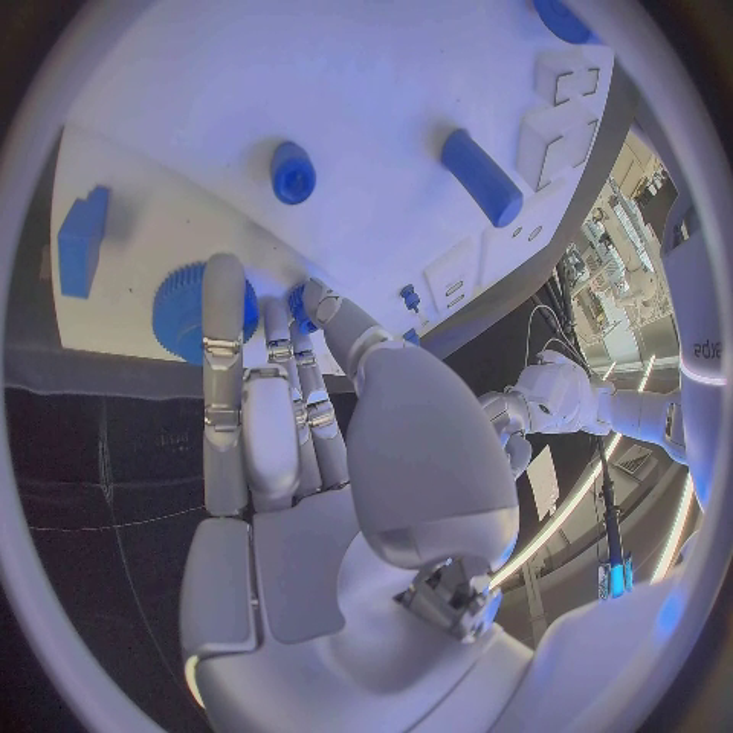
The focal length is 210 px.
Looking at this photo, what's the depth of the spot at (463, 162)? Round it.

The distance from the camera to the spot at (463, 162) comes out to 3 inches.

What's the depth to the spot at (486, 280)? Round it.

In this image, the depth of the spot at (486, 280) is roughly 10 inches.

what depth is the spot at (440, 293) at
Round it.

Relative to the camera, the spot at (440, 293) sits at a depth of 9 inches.

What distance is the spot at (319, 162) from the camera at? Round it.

The range from the camera to the spot at (319, 162) is 3 inches.

